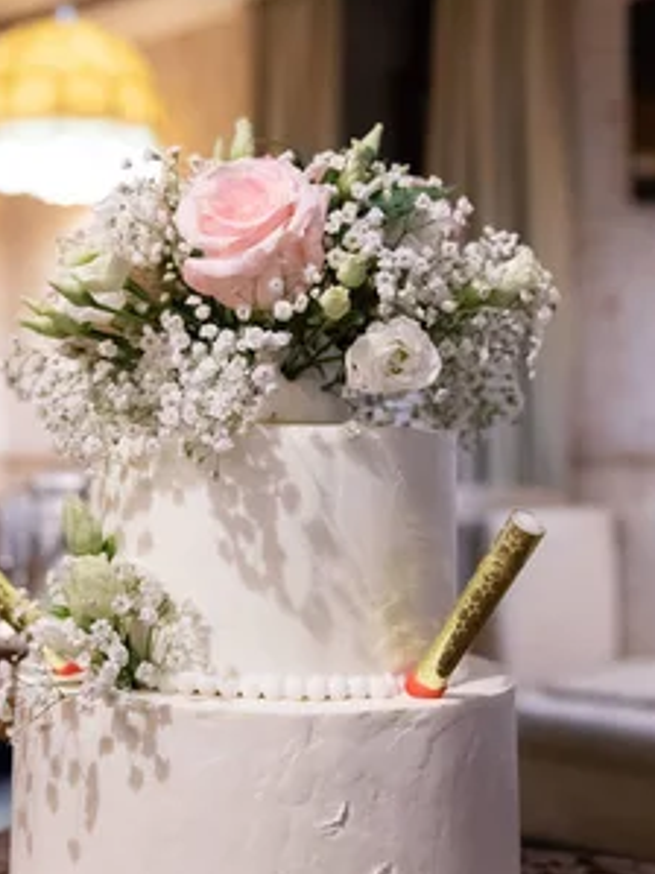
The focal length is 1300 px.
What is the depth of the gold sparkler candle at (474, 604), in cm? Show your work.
Edge pixels: (532, 515), (415, 698)
True size ~ 16.0 cm
Size in pixels = sqrt((532 - 415)**2 + (698 - 515)**2) = 217 px
Distance = focal length * true size / size in pixels = 1300 * 16.0 / 217 = 95.9 cm
